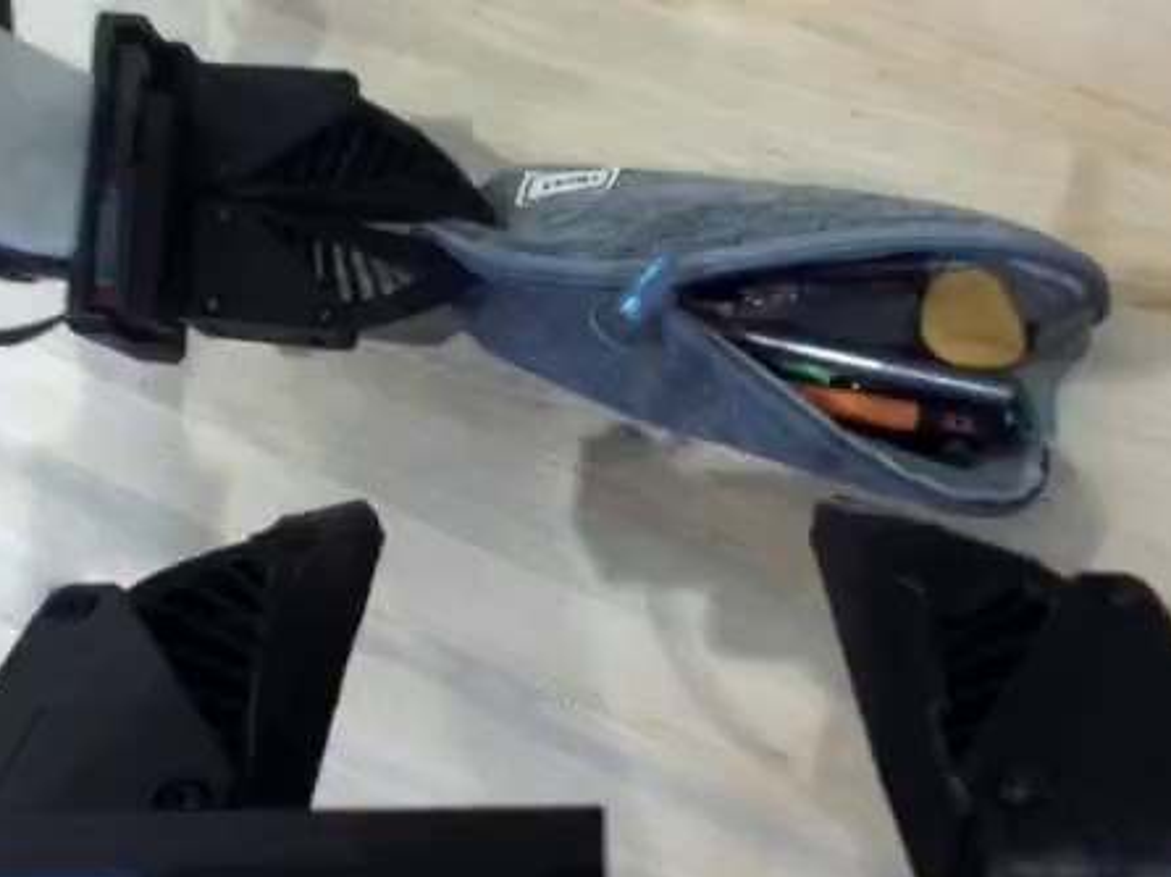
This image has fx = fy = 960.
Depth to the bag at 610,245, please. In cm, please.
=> About 30.1 cm.
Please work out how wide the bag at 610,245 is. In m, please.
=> That'd be about 0.085 m.
